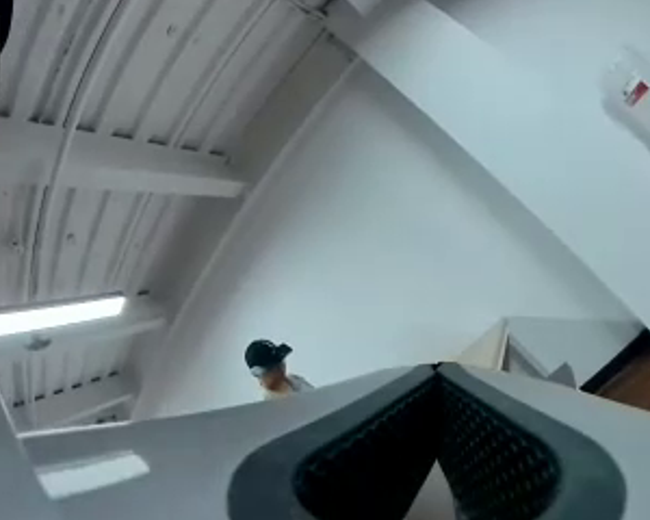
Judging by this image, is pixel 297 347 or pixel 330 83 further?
pixel 297 347

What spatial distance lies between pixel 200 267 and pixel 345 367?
4.883 feet

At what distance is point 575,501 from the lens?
0.048m

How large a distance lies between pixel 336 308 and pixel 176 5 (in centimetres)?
204.2

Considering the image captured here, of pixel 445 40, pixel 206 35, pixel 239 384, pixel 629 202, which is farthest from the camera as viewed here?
pixel 239 384

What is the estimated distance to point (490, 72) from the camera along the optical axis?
1.343 meters

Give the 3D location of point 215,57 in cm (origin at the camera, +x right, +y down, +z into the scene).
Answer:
(-73.5, -117.6, 184.0)

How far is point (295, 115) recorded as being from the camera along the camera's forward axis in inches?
87.59

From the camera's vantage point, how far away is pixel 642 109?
962 mm

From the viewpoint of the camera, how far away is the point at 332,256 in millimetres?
2292

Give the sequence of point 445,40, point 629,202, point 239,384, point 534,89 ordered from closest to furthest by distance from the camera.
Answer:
point 629,202 < point 534,89 < point 445,40 < point 239,384

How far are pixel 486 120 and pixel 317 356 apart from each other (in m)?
1.975

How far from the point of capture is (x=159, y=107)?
6.297ft

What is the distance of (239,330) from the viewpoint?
2918mm

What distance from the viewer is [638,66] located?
882mm

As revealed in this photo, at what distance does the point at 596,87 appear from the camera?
1.205 metres

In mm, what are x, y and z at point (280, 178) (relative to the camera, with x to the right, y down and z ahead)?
(-340, -585, 2452)

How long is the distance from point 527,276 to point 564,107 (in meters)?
0.948

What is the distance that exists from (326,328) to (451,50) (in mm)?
1974

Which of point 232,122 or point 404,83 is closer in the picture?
point 404,83

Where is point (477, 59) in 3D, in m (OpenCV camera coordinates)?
(0.737, -1.045, 1.370)

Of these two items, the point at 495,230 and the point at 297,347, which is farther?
the point at 297,347

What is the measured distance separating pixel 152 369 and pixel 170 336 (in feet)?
2.406
